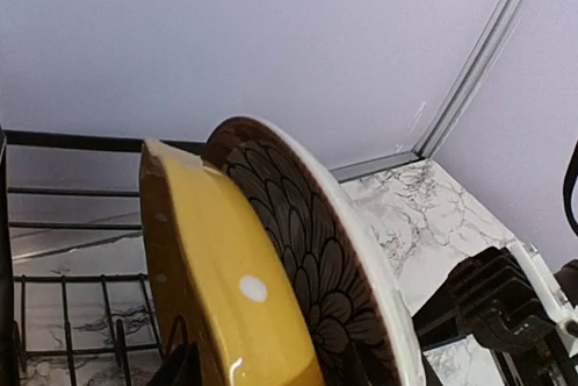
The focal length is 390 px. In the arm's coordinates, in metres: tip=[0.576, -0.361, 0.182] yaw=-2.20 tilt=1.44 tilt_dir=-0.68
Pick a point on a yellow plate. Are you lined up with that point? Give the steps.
Yellow plate: at (223, 294)
Spot straight below the gripper: (272, 361)
Error right in the picture ~ -0.020 m
Error up in the picture ~ 0.000 m
Picture right, in the arm's axes = (cos(yaw), sin(yaw)) = (cos(-2.20), sin(-2.20)) = (-0.589, -0.808)
Picture up, in the arm's axes = (-sin(yaw), cos(yaw)) = (0.808, -0.589)
Move = error right * picture right + error up * picture up = -0.020 * (-0.589, -0.808) + 0.000 * (0.808, -0.589) = (0.012, 0.016) m
Target = tip + move = (0.576, -0.361) + (0.012, 0.016) = (0.588, -0.345) m
Distance to move = sqrt(0.012**2 + 0.016**2) = 0.02000 m
Lined up (within 0.02 m)? 0.02000 >= 0.02, so no
